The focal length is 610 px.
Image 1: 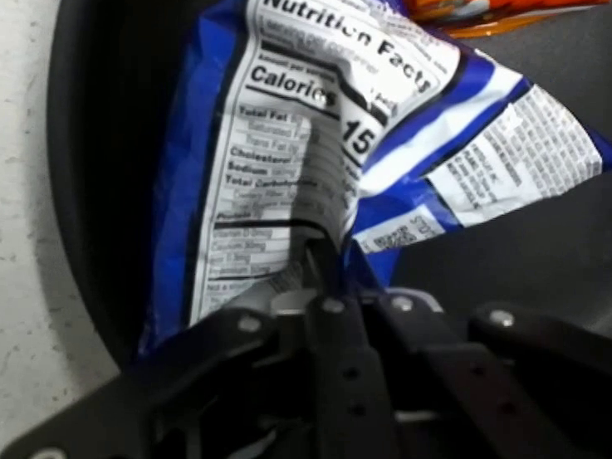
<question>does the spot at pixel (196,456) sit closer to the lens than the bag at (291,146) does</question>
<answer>Yep</answer>
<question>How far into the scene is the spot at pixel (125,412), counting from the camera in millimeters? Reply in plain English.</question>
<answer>The camera is separated from the spot at pixel (125,412) by 92 millimetres.</answer>
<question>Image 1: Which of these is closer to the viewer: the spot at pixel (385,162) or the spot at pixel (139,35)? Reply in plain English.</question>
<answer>In the comparison between the spot at pixel (385,162) and the spot at pixel (139,35), the closer to the camera is the spot at pixel (385,162).</answer>
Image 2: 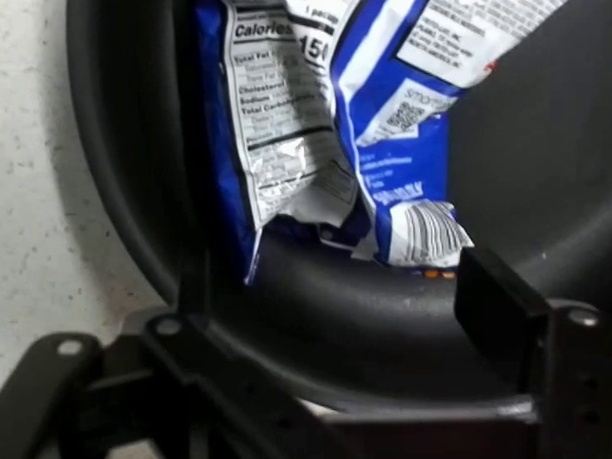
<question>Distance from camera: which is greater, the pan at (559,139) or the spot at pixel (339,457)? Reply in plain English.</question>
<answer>Measured from the camera, the farther of the pan at (559,139) and the spot at pixel (339,457) is the pan at (559,139).</answer>
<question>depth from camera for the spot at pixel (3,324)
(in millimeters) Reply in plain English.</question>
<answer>The range from the camera to the spot at pixel (3,324) is 269 millimetres.</answer>
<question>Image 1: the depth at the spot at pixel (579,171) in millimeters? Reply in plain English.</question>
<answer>From where the picture was taken, the spot at pixel (579,171) is about 173 millimetres away.</answer>
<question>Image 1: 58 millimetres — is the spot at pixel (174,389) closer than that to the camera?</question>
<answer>Nope</answer>
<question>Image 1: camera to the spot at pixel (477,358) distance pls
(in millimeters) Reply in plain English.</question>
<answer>The distance between the lens and the spot at pixel (477,358) is 104 millimetres.</answer>
